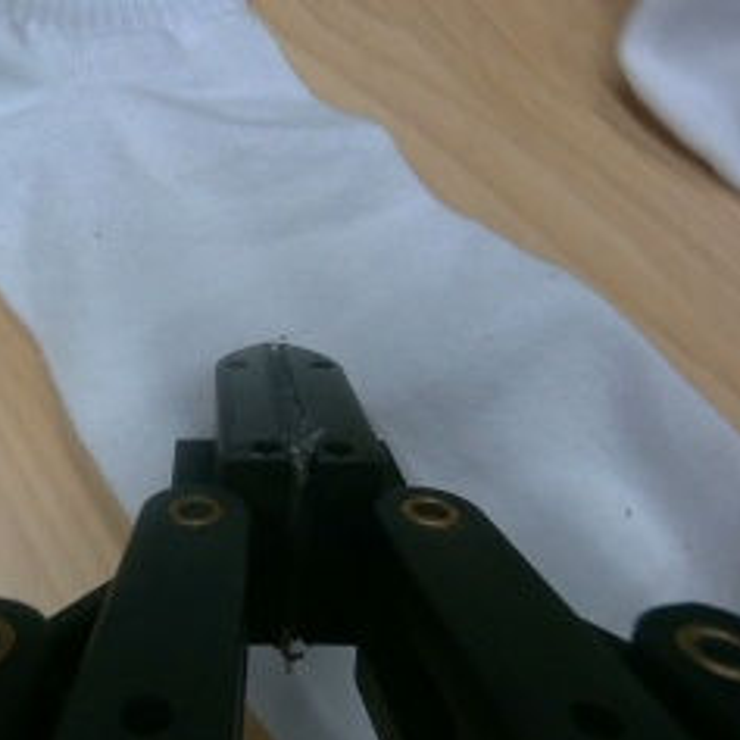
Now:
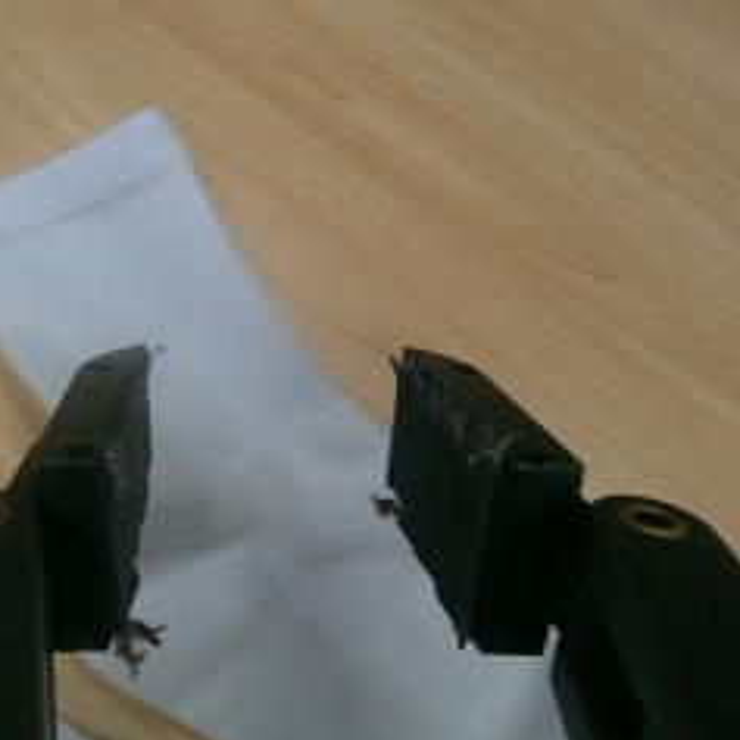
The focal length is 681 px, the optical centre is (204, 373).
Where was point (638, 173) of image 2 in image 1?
out of view
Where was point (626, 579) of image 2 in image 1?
on the gripper
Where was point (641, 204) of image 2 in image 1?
out of view
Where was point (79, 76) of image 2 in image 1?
out of view
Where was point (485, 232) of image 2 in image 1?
out of view
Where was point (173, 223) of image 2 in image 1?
out of view
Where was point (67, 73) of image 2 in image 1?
out of view
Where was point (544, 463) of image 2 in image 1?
on the gripper
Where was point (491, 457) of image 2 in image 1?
on the gripper
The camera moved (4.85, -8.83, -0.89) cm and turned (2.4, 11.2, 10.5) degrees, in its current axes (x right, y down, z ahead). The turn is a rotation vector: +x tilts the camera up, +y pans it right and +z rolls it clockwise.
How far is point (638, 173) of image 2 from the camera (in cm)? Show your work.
Match in image 1: out of view, so can't triangulate
Depth: about 21.9 cm
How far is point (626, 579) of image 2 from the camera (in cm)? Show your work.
Match in image 1: it moves with the camera, so can't triangulate
Depth: about 6.0 cm
